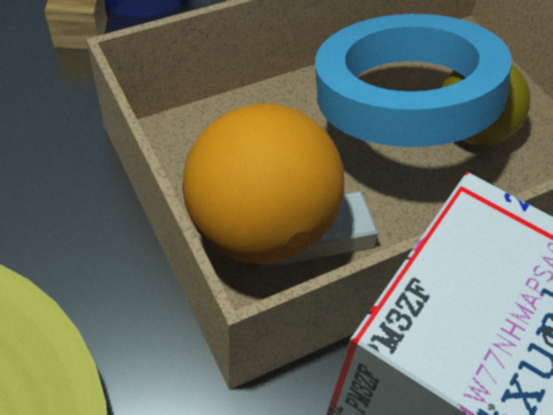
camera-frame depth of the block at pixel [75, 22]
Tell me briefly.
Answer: Roughly 49 centimetres.
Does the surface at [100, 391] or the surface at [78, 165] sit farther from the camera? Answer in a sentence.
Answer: I'd go with the surface at [78, 165].
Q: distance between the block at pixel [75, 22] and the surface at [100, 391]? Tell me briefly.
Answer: ~27 centimetres
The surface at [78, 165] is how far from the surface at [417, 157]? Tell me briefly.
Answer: Just about 22 centimetres.
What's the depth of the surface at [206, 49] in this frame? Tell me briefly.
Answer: About 45 centimetres.
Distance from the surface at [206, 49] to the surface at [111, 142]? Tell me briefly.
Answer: Best guess: 9 centimetres.
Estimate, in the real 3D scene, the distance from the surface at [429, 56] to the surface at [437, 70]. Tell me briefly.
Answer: Straight line: 7 centimetres.
